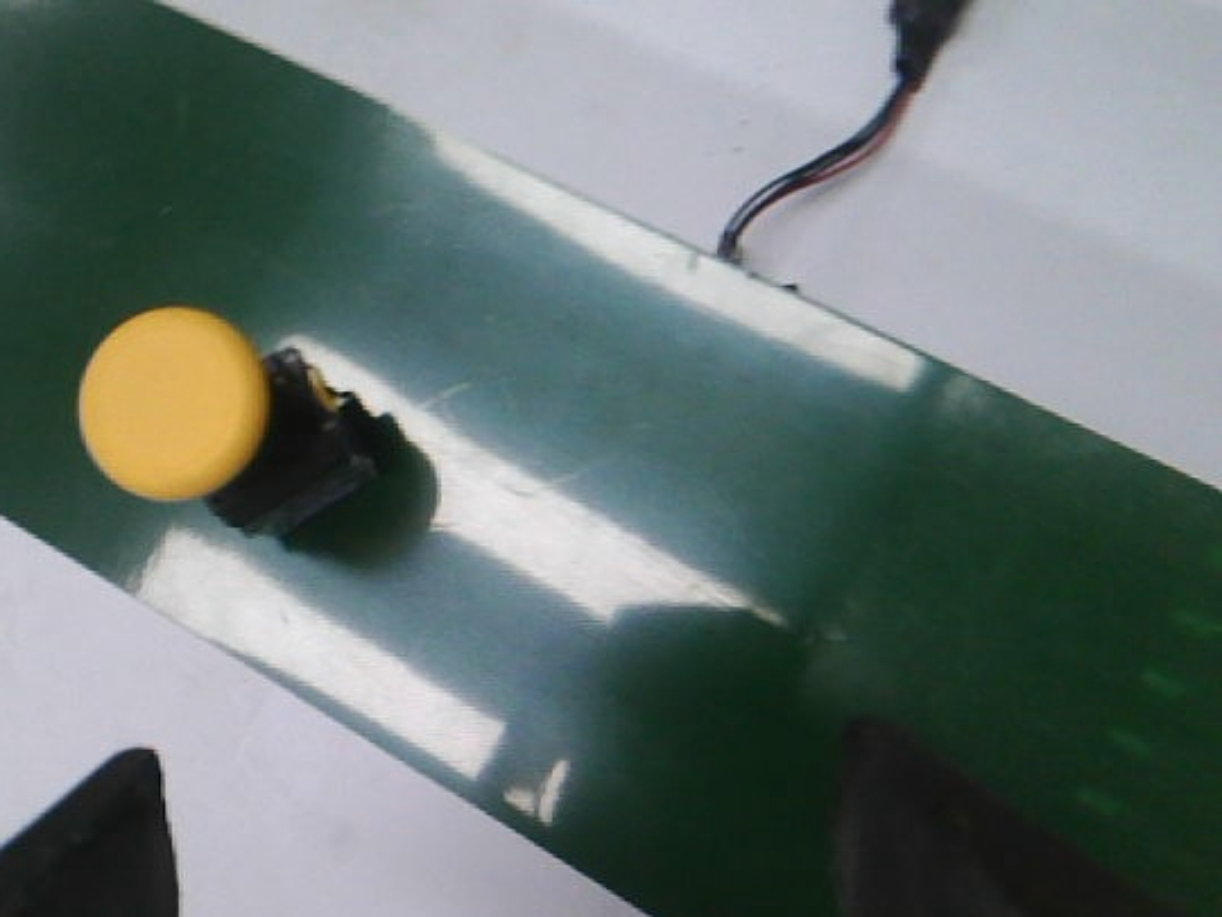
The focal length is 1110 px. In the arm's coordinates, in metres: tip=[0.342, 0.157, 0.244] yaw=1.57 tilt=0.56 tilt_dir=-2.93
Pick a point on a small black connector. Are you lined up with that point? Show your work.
Small black connector: at (928, 39)
Spot straight below the gripper: (600, 771)
Error right in the image ≈ 0.101 m
Error up in the image ≈ 0.206 m
Image right, in the arm's axes = (cos(yaw), sin(yaw)) = (cos(1.57), sin(1.57)) = (0.001, 1.000)
Image up, in the arm's axes = (-sin(yaw), cos(yaw)) = (-1.000, 0.001)
Move = error right · image right + error up · image up = 0.101 · (0.001, 1.000) + 0.206 · (-1.000, 0.001) = (-0.206, 0.101) m
New position = tip + move = (0.342, 0.157) + (-0.206, 0.101) = (0.136, 0.258) m
Distance to move = √((-0.206)² + 0.101²) = 0.229 m
Lined up (within 0.02 m)? 0.229 ≥ 0.02, so no
